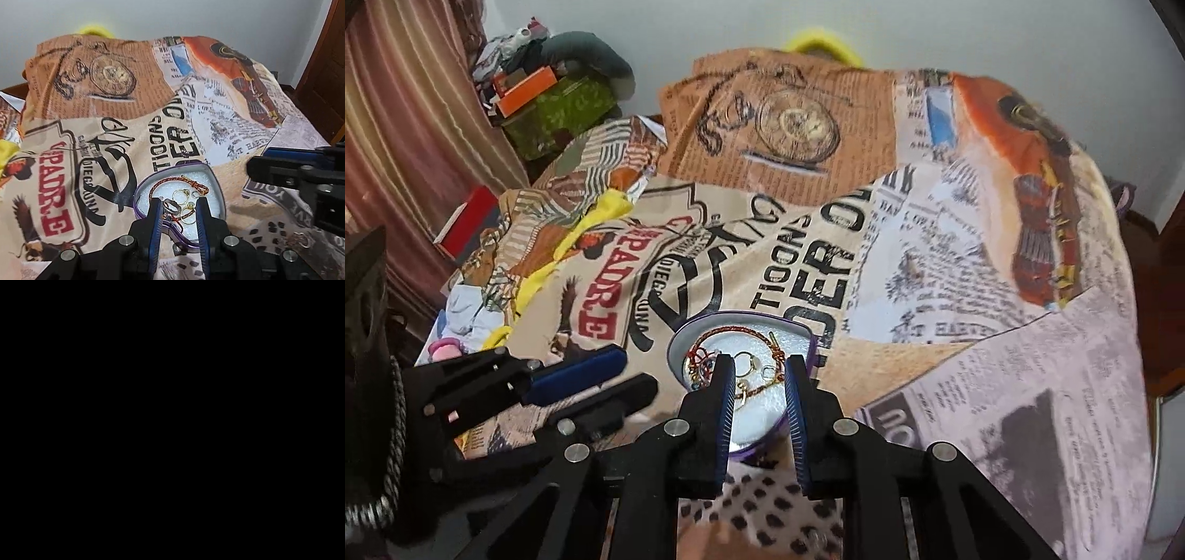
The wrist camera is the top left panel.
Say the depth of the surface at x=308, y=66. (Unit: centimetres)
160.0 centimetres
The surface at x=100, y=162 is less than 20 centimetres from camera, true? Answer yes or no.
No
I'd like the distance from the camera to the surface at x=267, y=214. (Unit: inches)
7.1 inches
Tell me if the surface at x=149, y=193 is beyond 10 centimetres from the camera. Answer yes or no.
Yes
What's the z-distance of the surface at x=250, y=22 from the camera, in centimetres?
127.8 centimetres
